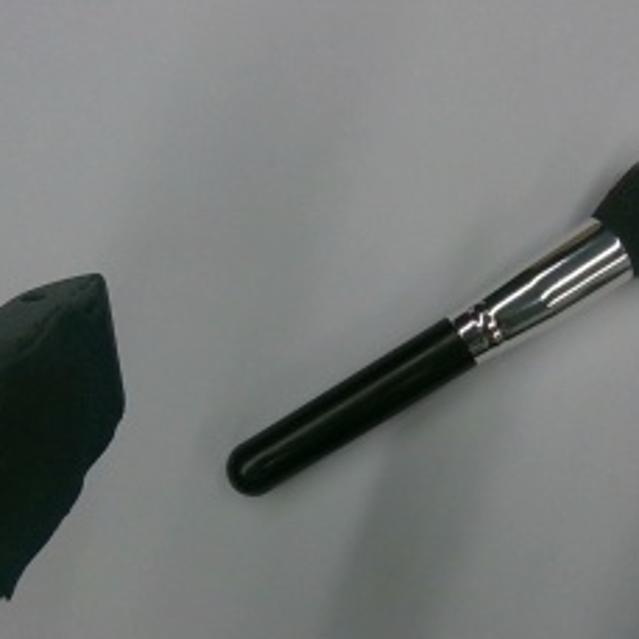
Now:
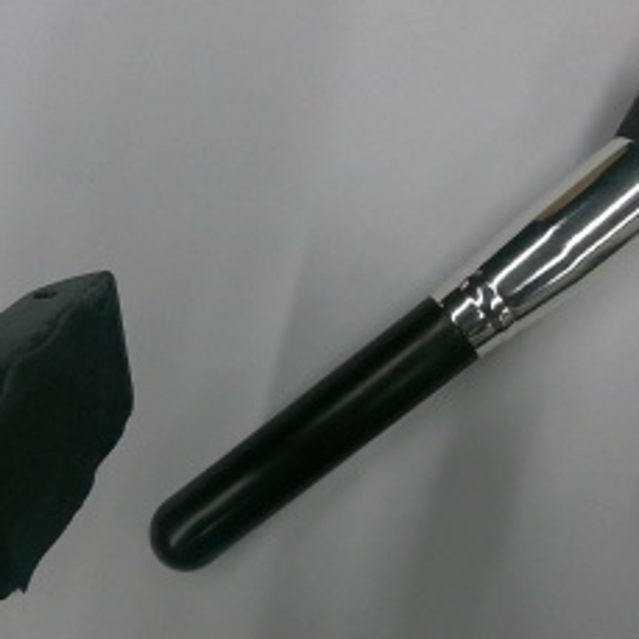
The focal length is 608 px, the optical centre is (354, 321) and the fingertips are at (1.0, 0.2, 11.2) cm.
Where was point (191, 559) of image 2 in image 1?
[256, 485]
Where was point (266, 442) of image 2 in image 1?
[317, 407]
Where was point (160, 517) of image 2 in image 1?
[237, 452]
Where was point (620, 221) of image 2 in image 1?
[587, 277]
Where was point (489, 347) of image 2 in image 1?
[487, 356]
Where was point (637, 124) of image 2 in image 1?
[606, 209]
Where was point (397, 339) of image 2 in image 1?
[417, 345]
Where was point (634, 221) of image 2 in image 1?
[597, 278]
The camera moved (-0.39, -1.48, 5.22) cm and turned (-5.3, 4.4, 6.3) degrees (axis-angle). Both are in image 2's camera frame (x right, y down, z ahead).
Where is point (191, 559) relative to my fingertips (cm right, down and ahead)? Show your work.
In image 1: (256, 485)
Lens distortion: small
With the camera's turn undone = (256, 485) rotated by (5.3, -4.4, -6.3) degrees = (226, 440)
Parallax in y = 440 - 559 = -119 px
Pixels from centre = 440 - 321 = 119 px
Depth = (focal length × move down - pixels from centre × move ahead) / parallax = (608 × (-1.48) - 119 × 5.22) / (-119) = (-899.84 - 621.18) / (-119) = -1521.02 / (-119) = 12.8 cm
Right of the camera = (x - centre x) × depth / focal length = (191 - 354) × 12.8 / 608 = -3.4 cm
Down from the camera = (y - centre y) × depth / focal length = (559 - 321) × 12.8 / 608 = 5.0 cm
Offset = (right, down, depth) - fingertips = (-3.4, 5.0, 12.8) - (1.0, 0.2, 11.2) = (-4.4, 4.8, 1.6) cm
Between the fingers? no
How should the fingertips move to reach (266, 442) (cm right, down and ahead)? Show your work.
In image 1: (317, 407)
Lens distortion: small
With the camera's turn undone = (317, 407) rotated by (5.3, -4.4, -6.3) degrees = (277, 357)
Parallax in y = 357 - 442 = -85 px
Pixels from centre = 357 - 321 = 36 px
Depth = (focal length × move down - pixels from centre × move ahead) / parallax = (608 × (-1.48) - 36 × 5.22) / (-85) = (-899.84 - 187.92) / (-85) = -1087.76 / (-85) = 12.8 cm
Right of the camera = (x - centre x) × depth / focal length = (266 - 354) × 12.8 / 608 = -1.9 cm
Down from the camera = (y - centre y) × depth / focal length = (442 - 321) × 12.8 / 608 = 2.5 cm
Offset = (right, down, depth) - fingertips = (-1.9, 2.5, 12.8) - (1.0, 0.2, 11.2) = (-2.9, 2.3, 1.6) cm
Between the fingers? no
